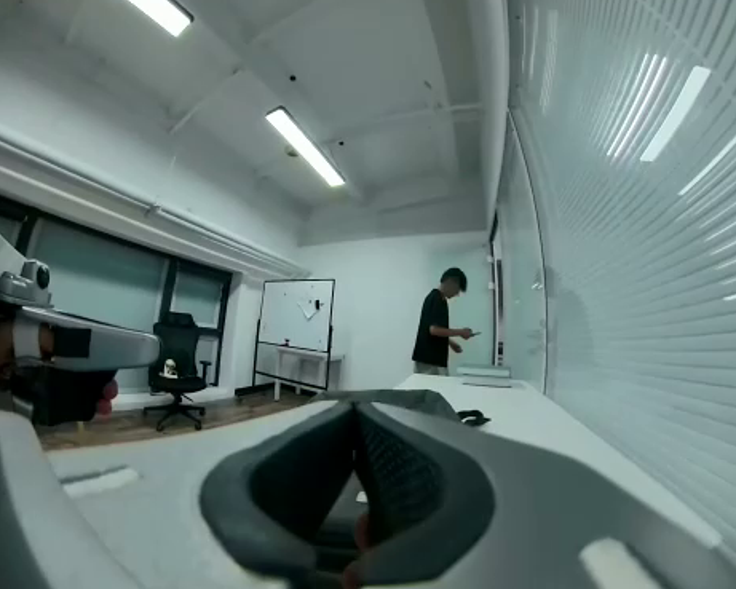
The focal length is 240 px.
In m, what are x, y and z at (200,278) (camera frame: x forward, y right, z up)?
(3.077, -2.449, 0.215)

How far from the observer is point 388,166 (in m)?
3.396

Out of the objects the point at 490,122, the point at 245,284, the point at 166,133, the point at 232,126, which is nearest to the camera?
the point at 490,122

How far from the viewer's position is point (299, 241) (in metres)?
4.460

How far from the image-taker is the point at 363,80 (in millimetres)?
1988

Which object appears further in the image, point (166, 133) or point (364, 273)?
point (364, 273)

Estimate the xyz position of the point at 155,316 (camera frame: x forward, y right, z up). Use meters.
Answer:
(2.428, -2.670, -0.314)

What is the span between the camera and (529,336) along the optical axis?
1.162 meters

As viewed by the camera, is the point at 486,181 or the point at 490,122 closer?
the point at 490,122

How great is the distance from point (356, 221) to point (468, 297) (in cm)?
222.1

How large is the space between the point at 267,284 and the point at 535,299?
3474 mm

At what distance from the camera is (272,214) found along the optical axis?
3.796 metres

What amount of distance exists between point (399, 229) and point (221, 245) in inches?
102.89

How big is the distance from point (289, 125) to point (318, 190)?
2.103m

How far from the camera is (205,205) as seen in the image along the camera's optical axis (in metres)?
2.631

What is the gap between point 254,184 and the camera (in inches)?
133.56

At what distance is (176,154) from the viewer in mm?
2162

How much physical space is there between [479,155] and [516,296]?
8.119 feet

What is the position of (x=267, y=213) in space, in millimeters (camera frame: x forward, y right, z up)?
(3698, -1677, 1356)

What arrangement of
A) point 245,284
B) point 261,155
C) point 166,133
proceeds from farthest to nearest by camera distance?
point 245,284 → point 261,155 → point 166,133

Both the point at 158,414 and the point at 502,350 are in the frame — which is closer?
the point at 158,414

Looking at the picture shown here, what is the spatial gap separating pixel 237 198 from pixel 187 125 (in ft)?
4.041

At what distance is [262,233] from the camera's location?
360.3 centimetres
